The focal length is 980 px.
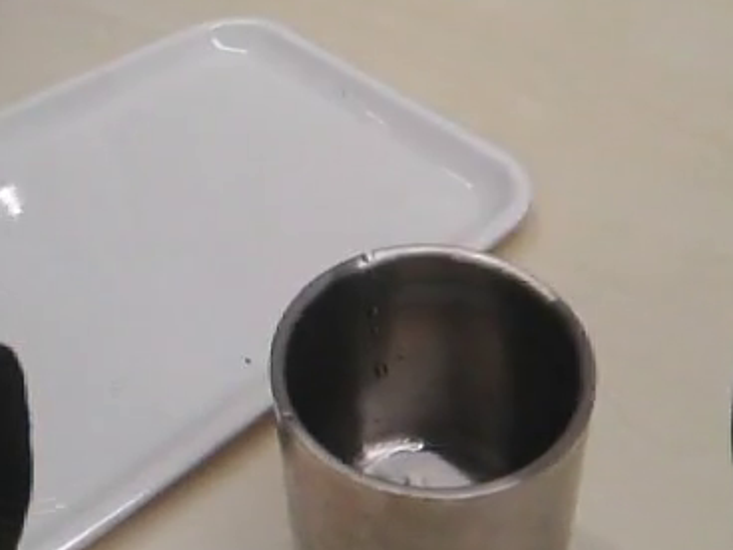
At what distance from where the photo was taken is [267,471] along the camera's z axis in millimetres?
290

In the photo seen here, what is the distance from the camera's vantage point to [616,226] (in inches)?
14.29

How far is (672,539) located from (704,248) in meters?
0.120

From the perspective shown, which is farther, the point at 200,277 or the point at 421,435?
the point at 200,277

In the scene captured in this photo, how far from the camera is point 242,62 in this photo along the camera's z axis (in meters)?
0.443

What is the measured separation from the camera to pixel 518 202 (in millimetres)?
363

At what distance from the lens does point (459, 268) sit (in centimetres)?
24.4

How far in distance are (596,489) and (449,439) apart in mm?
42

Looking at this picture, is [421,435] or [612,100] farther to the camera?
[612,100]

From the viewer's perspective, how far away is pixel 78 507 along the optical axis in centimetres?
28.1

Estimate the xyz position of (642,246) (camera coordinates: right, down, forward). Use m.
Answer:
(0.098, -0.011, 0.355)

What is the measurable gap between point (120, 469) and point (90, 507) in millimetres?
15

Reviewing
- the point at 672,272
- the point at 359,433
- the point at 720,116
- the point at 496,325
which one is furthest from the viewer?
the point at 720,116

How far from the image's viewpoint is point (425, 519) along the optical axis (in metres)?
0.202

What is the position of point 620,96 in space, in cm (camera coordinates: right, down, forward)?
(11.0, -7.7, 42.4)

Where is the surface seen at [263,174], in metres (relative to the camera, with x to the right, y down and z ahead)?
(-0.041, -0.040, 0.386)

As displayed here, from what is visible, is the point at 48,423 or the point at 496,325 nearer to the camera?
the point at 496,325

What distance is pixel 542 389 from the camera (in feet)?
0.808

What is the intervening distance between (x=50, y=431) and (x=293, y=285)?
0.092m

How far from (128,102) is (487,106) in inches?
6.15

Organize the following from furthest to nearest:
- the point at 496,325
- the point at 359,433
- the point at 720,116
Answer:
the point at 720,116
the point at 359,433
the point at 496,325

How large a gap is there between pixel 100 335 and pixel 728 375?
7.87 inches

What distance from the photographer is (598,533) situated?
0.274 meters
